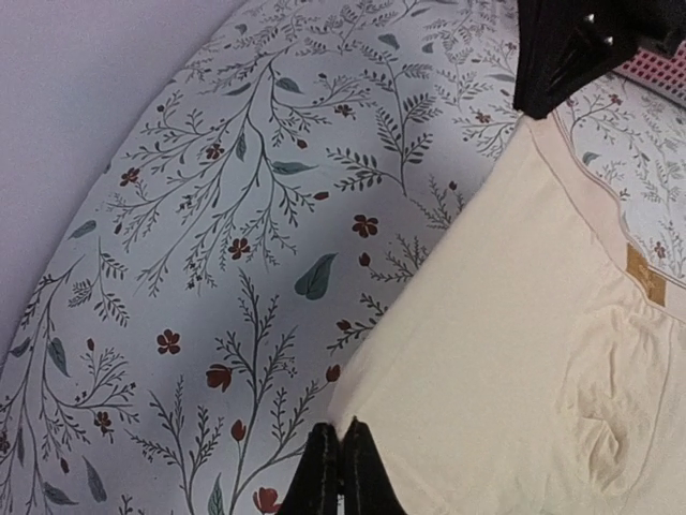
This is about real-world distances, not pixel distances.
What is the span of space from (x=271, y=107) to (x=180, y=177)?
9.4 cm

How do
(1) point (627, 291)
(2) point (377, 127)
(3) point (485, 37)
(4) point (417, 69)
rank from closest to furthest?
(1) point (627, 291) → (2) point (377, 127) → (4) point (417, 69) → (3) point (485, 37)

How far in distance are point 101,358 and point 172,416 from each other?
0.065 meters

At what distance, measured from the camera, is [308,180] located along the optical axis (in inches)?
9.71

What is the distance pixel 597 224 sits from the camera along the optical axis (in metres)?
0.213

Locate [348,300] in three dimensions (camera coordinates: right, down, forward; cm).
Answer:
(0.5, 2.8, 20.8)

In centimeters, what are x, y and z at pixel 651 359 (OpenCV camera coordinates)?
(20.7, 7.2, 17.5)

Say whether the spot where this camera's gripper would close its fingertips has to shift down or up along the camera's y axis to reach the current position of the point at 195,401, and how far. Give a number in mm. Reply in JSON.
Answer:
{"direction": "down", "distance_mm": 33}

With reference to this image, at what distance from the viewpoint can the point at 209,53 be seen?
1.082 feet

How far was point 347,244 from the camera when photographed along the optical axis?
22.4cm

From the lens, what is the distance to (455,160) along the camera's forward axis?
250mm

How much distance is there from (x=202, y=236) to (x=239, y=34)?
0.254m

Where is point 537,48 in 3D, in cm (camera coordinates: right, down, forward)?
(9.7, -10.0, 14.2)

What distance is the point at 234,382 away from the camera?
0.190 meters

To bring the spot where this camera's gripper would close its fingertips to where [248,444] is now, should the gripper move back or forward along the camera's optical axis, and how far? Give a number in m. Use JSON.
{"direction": "forward", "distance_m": 0.081}

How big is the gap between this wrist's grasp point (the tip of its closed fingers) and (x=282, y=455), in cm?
10.1

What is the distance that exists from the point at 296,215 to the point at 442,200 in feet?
0.318

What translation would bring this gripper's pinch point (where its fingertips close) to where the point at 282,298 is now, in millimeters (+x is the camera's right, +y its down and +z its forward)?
(-34, -25, 117)

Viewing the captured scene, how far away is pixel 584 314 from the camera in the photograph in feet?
0.626

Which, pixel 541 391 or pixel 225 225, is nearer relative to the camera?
pixel 541 391

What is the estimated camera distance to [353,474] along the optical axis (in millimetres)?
68

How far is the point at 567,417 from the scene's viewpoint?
16.6 centimetres

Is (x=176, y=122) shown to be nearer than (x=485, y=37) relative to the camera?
Yes

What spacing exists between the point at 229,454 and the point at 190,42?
1.269ft

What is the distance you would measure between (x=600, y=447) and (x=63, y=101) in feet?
1.437

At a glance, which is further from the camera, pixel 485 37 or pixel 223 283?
pixel 485 37

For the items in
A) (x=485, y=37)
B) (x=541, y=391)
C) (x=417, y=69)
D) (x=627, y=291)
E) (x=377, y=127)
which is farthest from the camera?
(x=485, y=37)
